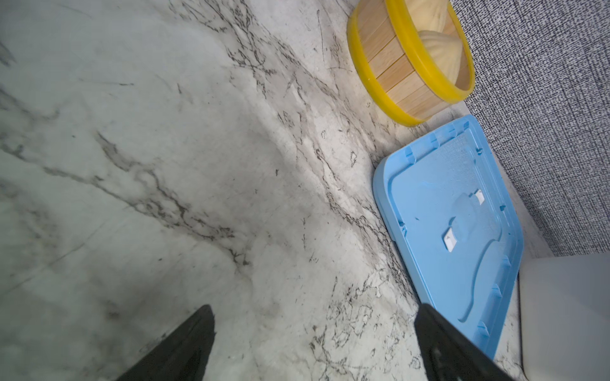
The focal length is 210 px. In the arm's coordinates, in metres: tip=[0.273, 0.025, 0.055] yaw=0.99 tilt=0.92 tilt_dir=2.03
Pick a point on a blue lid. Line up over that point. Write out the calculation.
Blue lid: pixel (439, 189)
Spot straight below the gripper: (267, 302)
Error right in the image ≈ 0.225 m
Error up in the image ≈ 0.107 m
Image right, in the arm's axes = (cos(yaw), sin(yaw)) = (cos(0.99), sin(0.99)) = (0.549, 0.836)
Image up, in the arm's axes = (-sin(yaw), cos(yaw)) = (-0.836, 0.549)
Move = error right * image right + error up * image up = 0.225 * (0.549, 0.836) + 0.107 * (-0.836, 0.549) = (0.034, 0.247) m
New position = tip + move = (0.273, 0.025) + (0.034, 0.247) = (0.307, 0.272) m
Length of the move = sqrt(0.034^2 + 0.247^2) = 0.249 m
Lined up before the move (within 0.02 m)? 0.249 >= 0.02, so no
